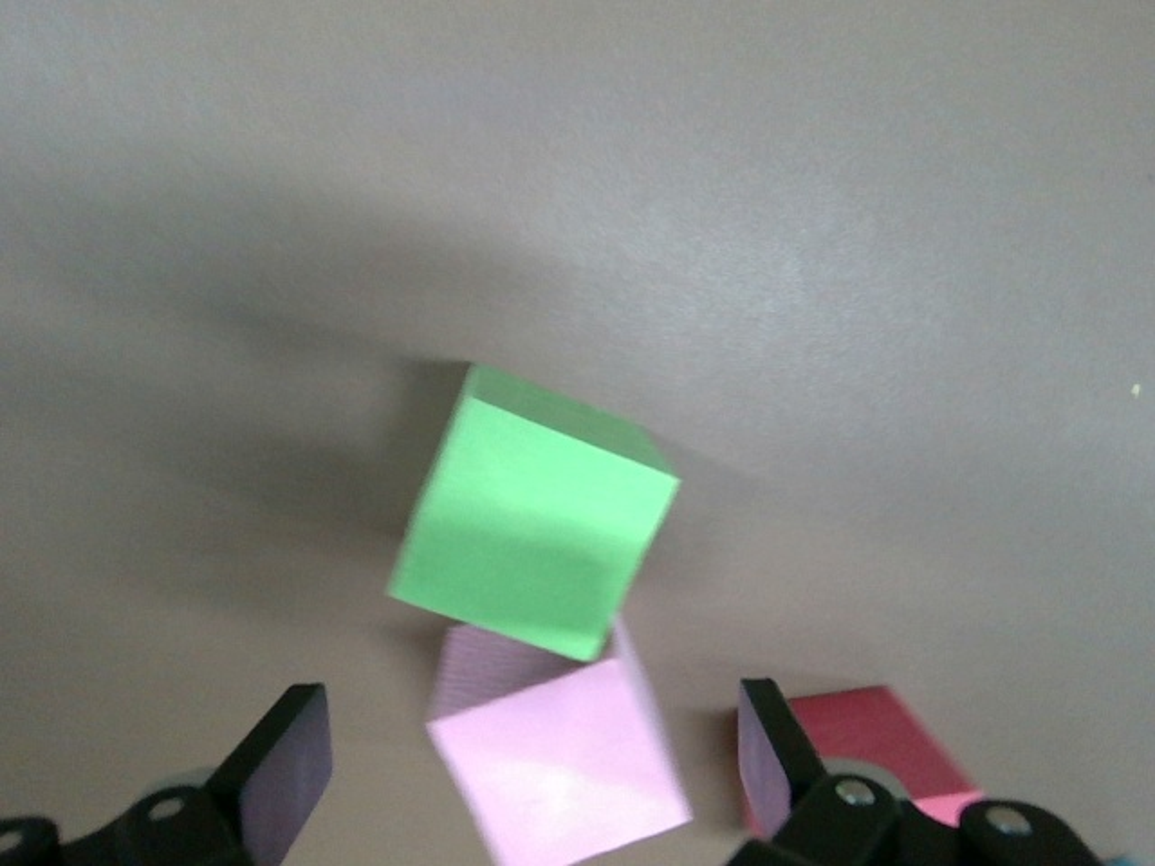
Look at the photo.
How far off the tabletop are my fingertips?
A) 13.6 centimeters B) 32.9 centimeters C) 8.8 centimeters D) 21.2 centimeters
C)
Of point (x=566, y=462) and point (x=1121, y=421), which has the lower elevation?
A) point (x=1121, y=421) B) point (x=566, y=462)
A)
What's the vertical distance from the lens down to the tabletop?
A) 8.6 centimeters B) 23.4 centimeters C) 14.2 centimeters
B)
